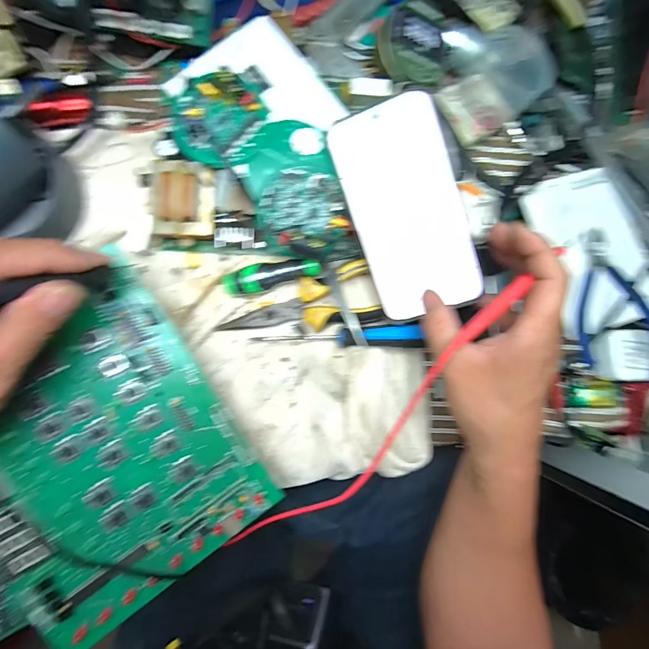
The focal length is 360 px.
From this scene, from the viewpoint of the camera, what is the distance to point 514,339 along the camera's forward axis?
0.230 metres

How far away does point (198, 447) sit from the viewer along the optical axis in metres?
0.261

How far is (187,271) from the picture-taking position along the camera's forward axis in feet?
1.039

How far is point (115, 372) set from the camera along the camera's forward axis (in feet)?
0.809

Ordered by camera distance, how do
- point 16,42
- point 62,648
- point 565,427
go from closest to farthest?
point 62,648 → point 16,42 → point 565,427

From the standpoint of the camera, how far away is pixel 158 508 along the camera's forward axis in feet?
0.827

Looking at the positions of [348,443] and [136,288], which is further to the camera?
[348,443]

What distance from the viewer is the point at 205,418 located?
0.263 m

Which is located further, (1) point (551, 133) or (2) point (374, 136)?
(1) point (551, 133)

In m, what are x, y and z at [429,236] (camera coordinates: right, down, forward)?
(0.081, -0.068, 0.277)

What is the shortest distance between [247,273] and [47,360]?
147 millimetres

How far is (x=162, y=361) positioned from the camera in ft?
0.840

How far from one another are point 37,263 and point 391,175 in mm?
229

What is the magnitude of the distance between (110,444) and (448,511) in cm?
26.2

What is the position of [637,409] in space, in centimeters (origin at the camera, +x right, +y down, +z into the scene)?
(31.1, 8.4, 35.7)

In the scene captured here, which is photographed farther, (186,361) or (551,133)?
(551,133)

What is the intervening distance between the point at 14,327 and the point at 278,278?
0.173 meters

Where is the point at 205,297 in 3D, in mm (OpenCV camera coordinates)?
(-102, -24, 313)

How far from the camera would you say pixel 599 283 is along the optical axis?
1.017 feet

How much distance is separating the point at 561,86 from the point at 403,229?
237 mm

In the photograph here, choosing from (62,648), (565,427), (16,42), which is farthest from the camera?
(565,427)

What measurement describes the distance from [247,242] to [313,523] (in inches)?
11.24

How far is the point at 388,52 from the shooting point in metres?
0.307
